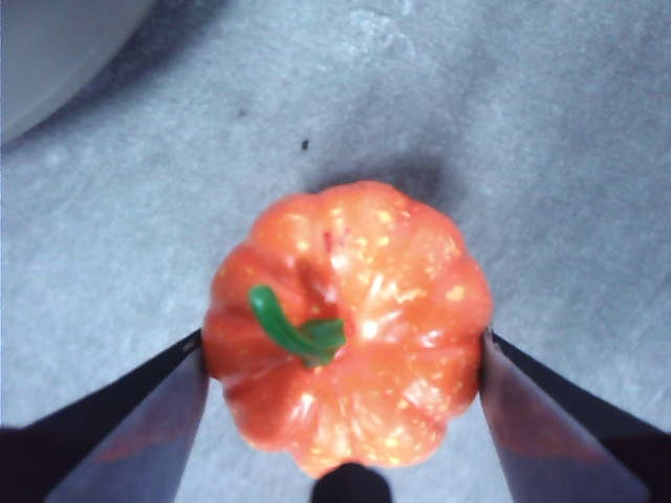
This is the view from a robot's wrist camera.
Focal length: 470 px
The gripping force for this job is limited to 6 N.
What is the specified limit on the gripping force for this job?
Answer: 6 N
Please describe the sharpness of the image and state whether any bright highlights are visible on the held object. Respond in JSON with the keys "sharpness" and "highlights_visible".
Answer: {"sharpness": "slightly soft", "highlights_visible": true}
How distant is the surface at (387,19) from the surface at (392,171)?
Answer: 5.2 centimeters
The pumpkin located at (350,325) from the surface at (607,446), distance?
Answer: 5.7 centimeters
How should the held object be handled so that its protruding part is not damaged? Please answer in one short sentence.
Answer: Grip it gently by its rounded sides and avoid pressing on the stem.
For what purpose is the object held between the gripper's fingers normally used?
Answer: Seasonal decoration
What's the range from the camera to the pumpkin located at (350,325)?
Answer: 11.5 centimeters
